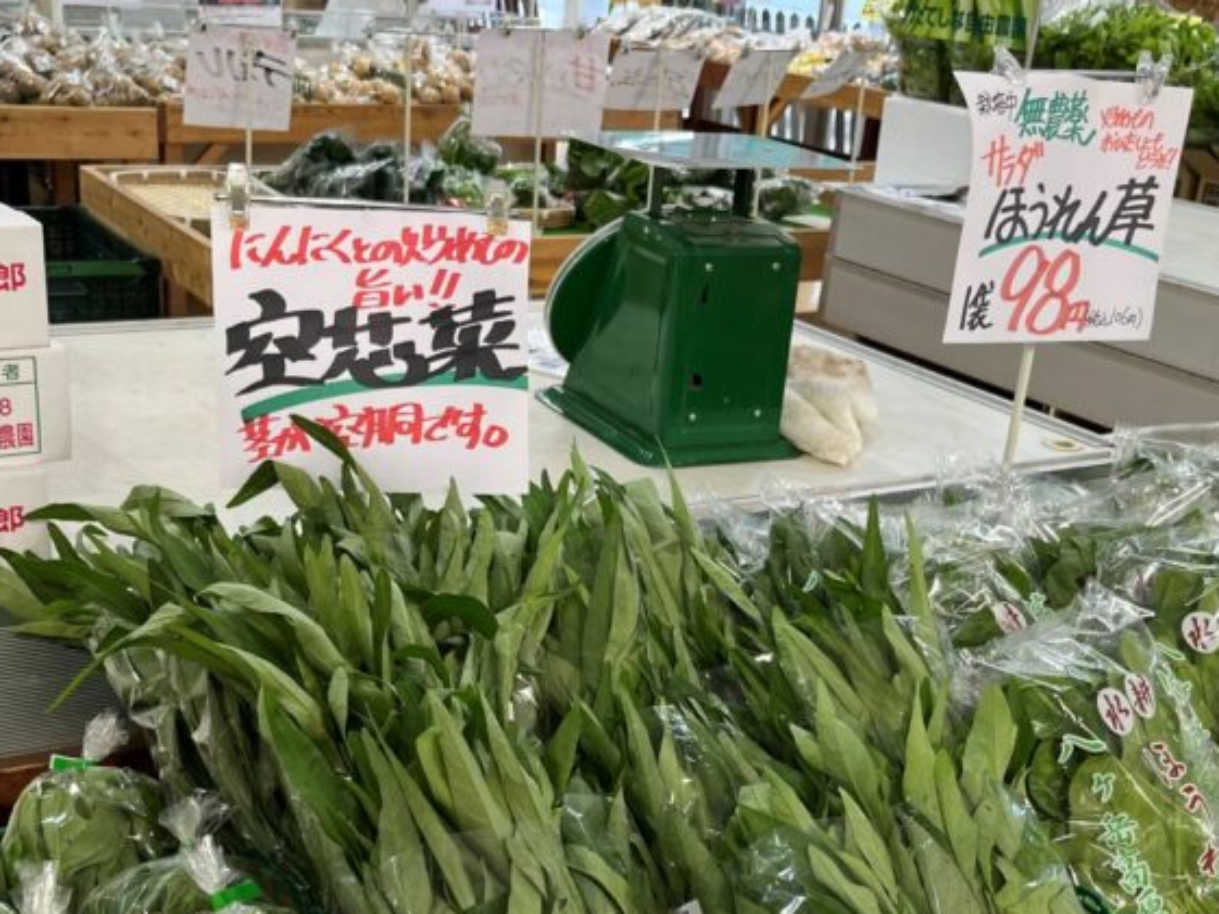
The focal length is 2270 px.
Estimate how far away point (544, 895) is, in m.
1.206
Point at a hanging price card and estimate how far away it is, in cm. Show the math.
Location: (376, 344)
Edges: (216, 292), (526, 394)
Size in pixels = sqrt((526 - 216)**2 + (394 - 292)**2) = 326 px
Real size ~ 21.3 cm
Depth = focal length * real size / size in pixels = 2270 * 21.3 / 326 = 148.3 cm
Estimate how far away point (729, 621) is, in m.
1.459
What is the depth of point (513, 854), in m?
1.209
